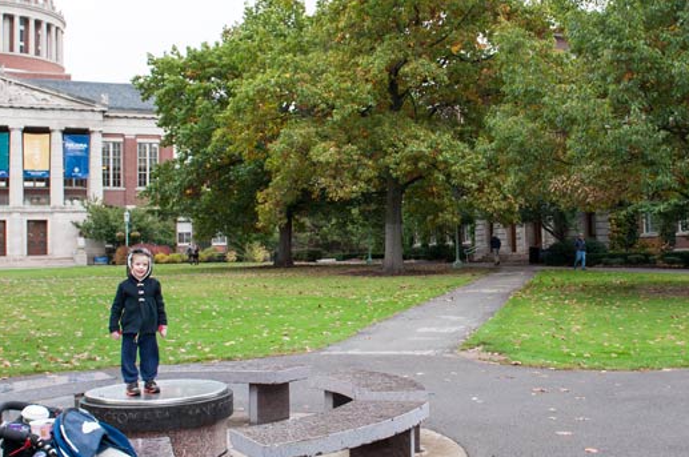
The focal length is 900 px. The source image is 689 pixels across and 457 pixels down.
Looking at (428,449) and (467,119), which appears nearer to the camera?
(428,449)

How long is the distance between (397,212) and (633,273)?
31.8 feet

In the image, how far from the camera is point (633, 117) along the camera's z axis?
19640 mm

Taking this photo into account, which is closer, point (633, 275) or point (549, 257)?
point (633, 275)

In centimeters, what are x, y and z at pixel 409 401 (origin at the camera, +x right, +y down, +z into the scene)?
(49, 128, 663)

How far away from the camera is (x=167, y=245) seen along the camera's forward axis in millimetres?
74467

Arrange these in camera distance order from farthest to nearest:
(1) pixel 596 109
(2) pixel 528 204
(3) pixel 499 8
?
(2) pixel 528 204
(3) pixel 499 8
(1) pixel 596 109

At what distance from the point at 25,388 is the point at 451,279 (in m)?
24.4

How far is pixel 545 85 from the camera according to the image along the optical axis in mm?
23254

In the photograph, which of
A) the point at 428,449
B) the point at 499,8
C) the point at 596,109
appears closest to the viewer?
the point at 428,449

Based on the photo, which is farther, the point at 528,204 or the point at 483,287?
the point at 528,204

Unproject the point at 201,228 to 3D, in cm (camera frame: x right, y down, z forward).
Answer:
(-731, -1, 4711)

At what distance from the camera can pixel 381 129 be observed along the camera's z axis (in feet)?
108

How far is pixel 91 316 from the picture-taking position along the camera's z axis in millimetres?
19618

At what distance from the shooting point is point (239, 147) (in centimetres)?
3812

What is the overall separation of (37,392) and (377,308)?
12892mm

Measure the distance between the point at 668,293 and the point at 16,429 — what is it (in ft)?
69.8

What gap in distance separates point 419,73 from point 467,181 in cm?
466

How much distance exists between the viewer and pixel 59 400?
377 inches

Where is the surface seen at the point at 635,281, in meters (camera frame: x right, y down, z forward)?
(9.24, 1.70, 27.91)

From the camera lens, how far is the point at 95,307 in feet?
72.6

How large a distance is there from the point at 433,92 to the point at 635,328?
21360 millimetres

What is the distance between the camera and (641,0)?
833 inches
